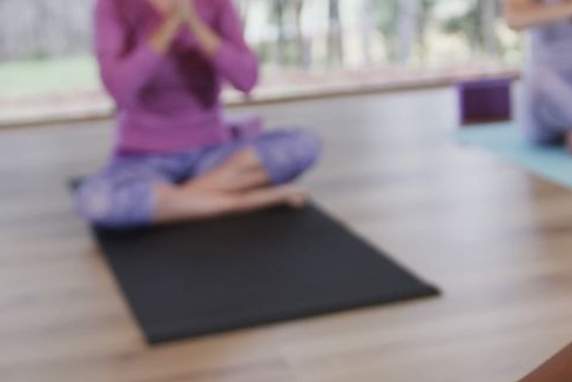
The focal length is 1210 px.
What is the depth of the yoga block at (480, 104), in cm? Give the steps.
Edge pixels: (458, 102), (511, 102)
Real size ≈ 18.4 cm
Size in the image = 511 − 458 = 53 px
Depth = focal length × real size ÷ size in the image = 1210 × 18.4 ÷ 53 = 420.1 cm
